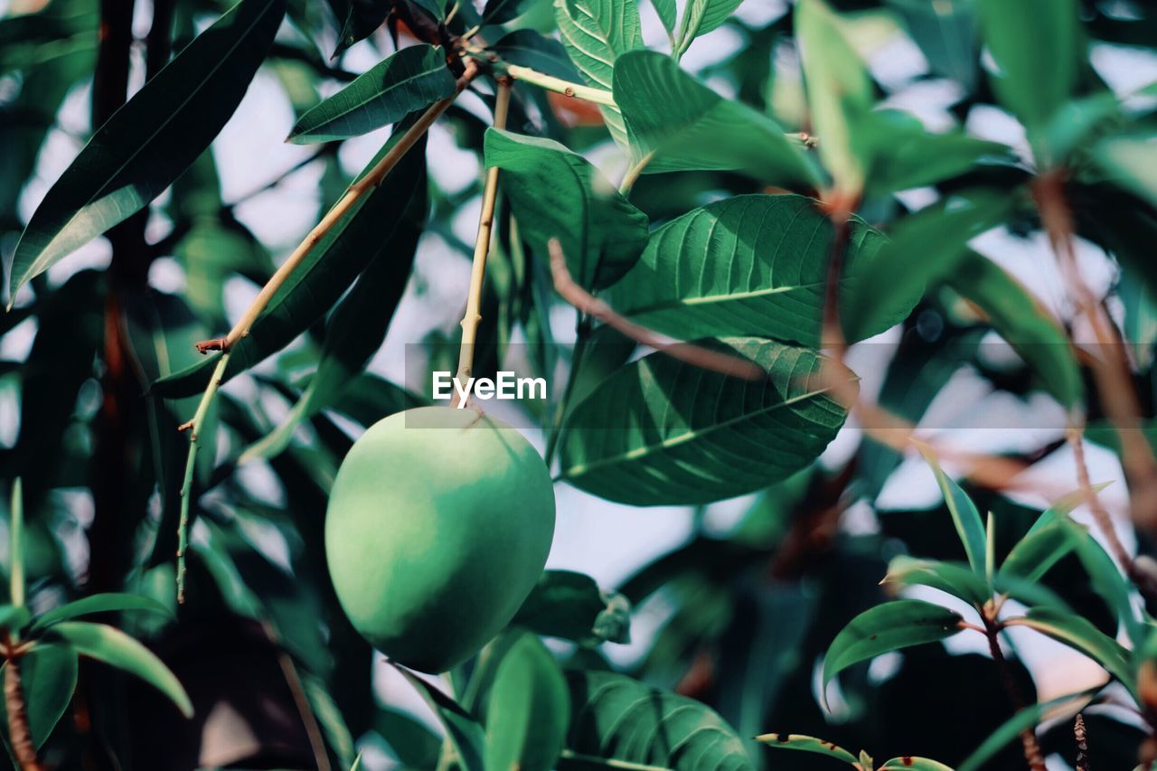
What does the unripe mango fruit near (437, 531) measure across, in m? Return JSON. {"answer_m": 0.082}
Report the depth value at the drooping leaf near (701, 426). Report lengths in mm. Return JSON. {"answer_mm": 613}
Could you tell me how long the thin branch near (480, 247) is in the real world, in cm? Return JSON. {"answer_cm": 11.8}
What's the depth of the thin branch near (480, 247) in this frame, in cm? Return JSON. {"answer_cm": 54.5}
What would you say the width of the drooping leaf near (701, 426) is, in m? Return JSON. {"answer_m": 0.057}
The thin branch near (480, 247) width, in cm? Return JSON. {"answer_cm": 0.5}
